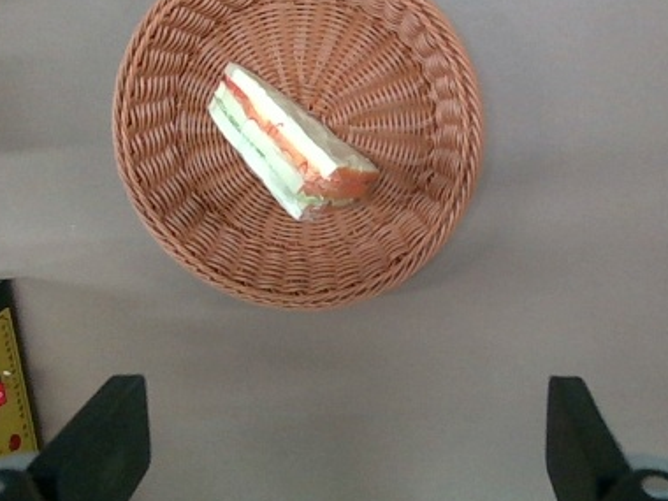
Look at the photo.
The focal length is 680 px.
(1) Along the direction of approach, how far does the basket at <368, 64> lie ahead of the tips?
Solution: roughly 0.421 metres
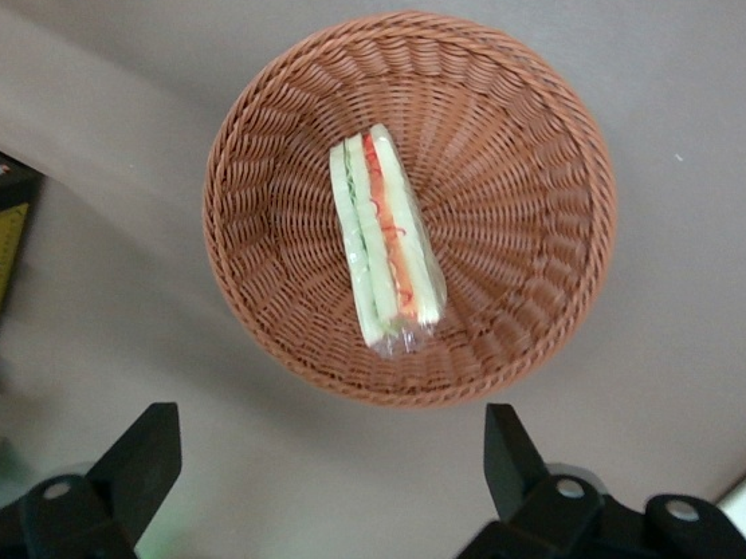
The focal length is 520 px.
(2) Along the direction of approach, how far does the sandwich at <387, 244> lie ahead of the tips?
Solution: roughly 0.175 metres
